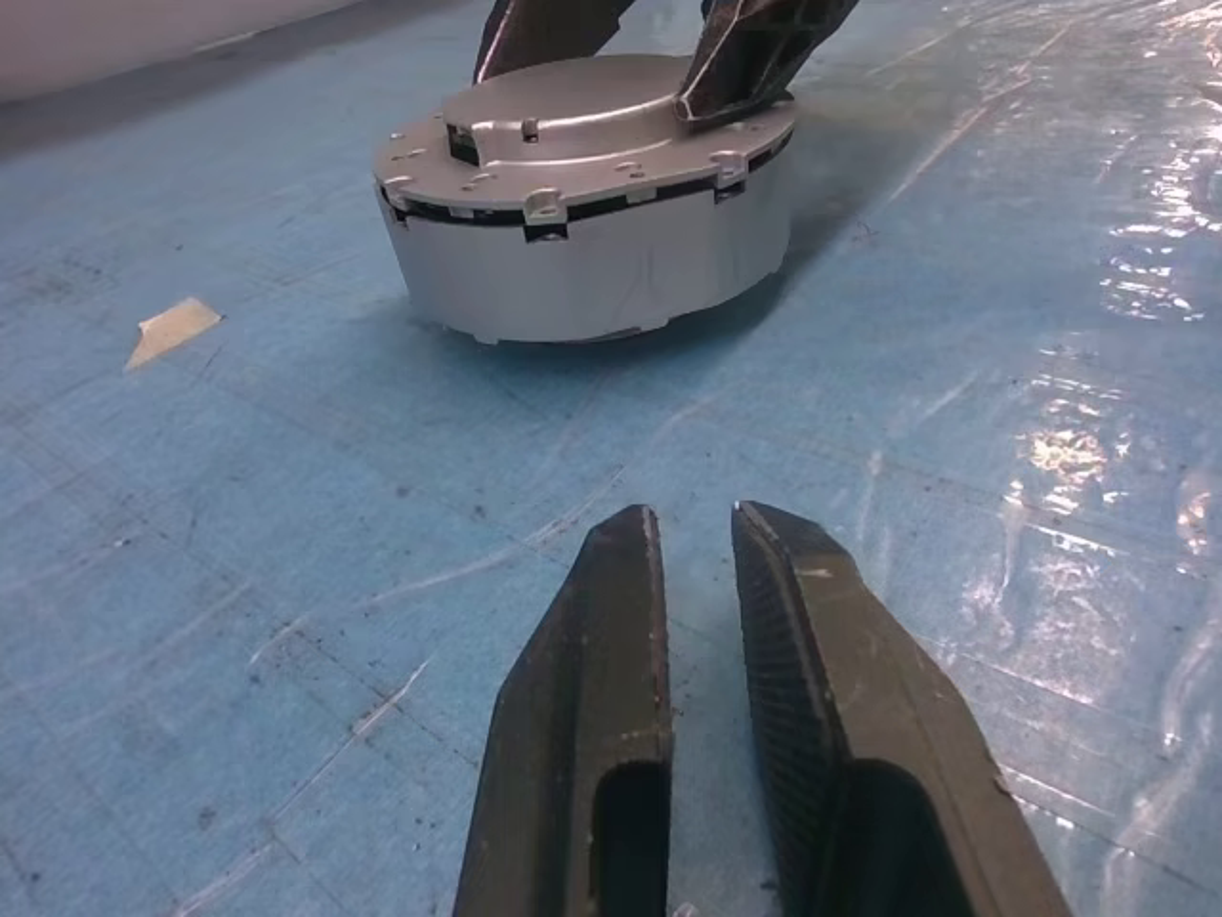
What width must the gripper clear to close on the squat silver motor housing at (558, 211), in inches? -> About 3.1 in
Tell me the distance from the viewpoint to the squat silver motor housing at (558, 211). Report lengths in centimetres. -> About 13.4 cm
